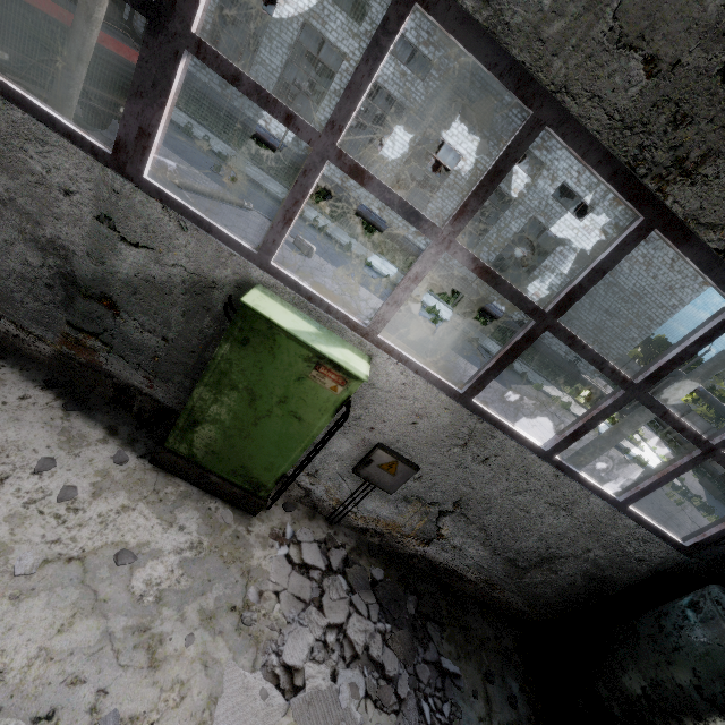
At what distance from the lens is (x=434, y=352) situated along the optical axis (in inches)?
538

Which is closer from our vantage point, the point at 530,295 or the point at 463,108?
the point at 530,295

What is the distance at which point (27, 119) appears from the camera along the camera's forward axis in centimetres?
308

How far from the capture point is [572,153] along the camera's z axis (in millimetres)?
2941

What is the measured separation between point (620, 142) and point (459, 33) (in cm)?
146

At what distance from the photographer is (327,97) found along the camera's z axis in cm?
2227

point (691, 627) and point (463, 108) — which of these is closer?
point (691, 627)

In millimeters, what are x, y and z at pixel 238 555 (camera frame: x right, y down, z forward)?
(-1394, 2171, 4074)

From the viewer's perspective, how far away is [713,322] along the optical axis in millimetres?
3457

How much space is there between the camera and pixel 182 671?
3.12m

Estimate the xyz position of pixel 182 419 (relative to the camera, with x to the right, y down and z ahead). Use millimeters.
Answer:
(-1935, 616, 3906)

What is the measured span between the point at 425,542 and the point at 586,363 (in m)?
29.4

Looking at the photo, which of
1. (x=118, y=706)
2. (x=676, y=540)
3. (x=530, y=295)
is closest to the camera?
(x=118, y=706)

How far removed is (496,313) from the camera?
2320 centimetres

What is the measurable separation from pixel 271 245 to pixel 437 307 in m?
17.0

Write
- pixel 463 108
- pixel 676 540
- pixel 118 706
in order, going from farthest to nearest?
pixel 463 108 > pixel 676 540 > pixel 118 706

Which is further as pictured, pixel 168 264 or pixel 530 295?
pixel 530 295

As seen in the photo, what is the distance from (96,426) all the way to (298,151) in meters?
24.5

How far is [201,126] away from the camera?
17.7 meters

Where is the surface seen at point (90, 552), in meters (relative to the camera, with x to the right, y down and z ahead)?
(-2.50, 1.74, 3.33)

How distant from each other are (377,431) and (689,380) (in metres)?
9.98

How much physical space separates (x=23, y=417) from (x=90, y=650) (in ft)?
7.86

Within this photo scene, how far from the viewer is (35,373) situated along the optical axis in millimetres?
4215
